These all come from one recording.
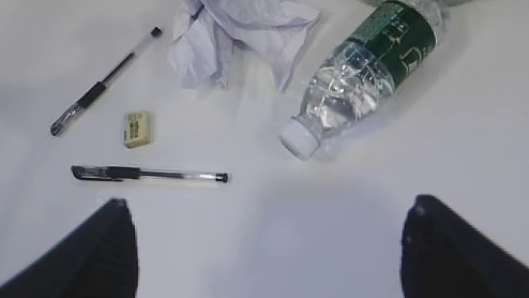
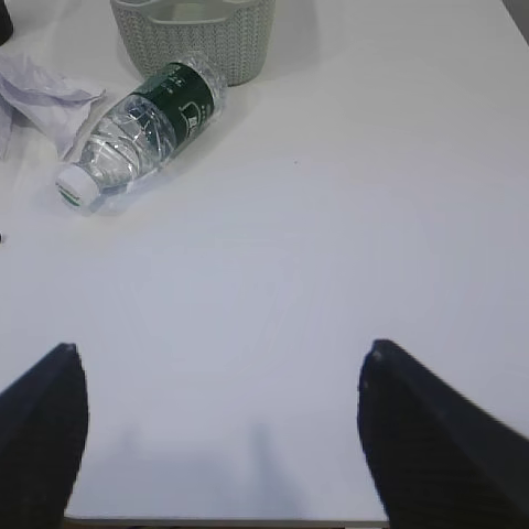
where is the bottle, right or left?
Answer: left
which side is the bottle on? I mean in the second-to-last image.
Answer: right
